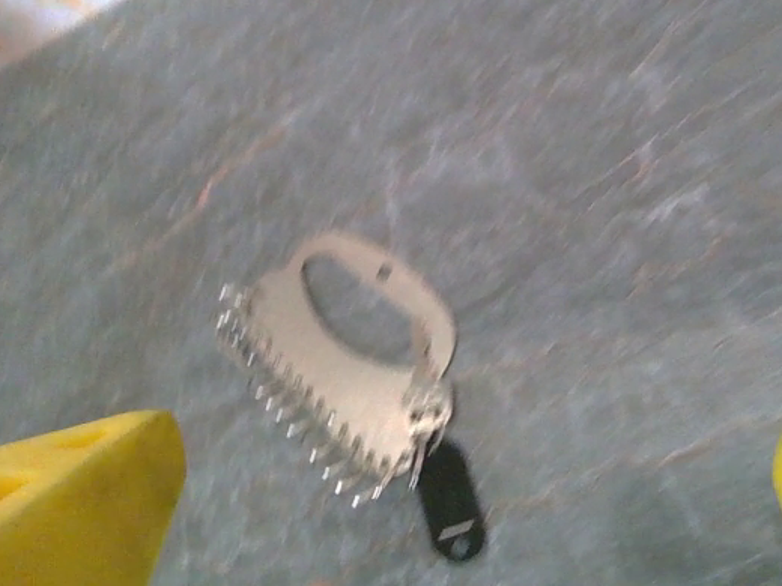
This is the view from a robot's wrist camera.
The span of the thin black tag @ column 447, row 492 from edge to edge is 2 cm.
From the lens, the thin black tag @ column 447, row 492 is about 24 cm away.
